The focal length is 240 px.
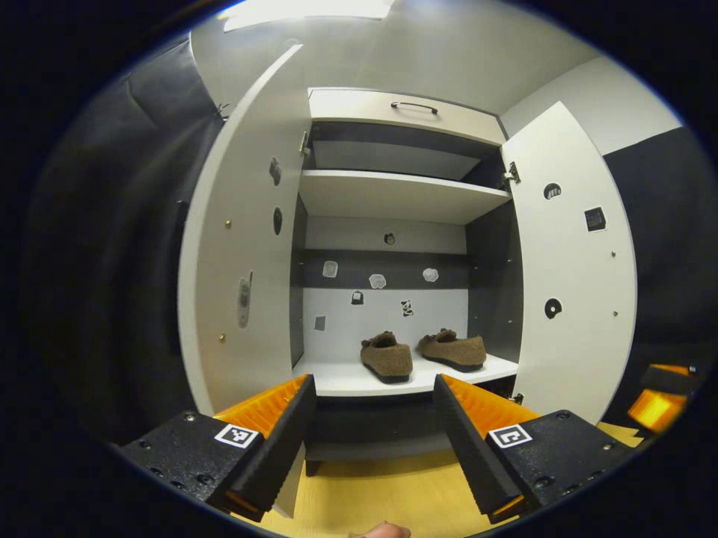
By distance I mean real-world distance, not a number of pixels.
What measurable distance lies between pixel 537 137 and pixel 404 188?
1.079 ft

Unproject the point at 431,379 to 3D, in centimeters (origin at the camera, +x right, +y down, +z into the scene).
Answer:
(13.3, 23.7, 38.8)

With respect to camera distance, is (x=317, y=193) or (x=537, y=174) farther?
(x=317, y=193)

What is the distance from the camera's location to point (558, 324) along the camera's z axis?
0.291 m

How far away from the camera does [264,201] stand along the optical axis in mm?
238

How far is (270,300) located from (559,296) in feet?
1.467

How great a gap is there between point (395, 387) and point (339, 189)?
1.508ft

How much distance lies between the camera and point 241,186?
174mm

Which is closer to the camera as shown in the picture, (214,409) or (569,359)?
(214,409)

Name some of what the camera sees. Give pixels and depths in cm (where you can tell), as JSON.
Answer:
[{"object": "dark handle", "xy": [394, 104], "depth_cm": 43.9}, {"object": "floor", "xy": [376, 493]}]

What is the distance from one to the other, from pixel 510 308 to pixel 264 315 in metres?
0.489

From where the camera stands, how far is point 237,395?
0.150 metres

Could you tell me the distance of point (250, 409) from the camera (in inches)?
3.62

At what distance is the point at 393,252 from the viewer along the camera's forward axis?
65.5 cm

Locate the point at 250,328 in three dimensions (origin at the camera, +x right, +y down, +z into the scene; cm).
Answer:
(-10.4, 6.3, 20.5)

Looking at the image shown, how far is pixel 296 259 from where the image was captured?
1.733ft

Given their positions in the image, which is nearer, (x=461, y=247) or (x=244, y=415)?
(x=244, y=415)

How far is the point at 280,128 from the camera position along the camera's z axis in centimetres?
24.3
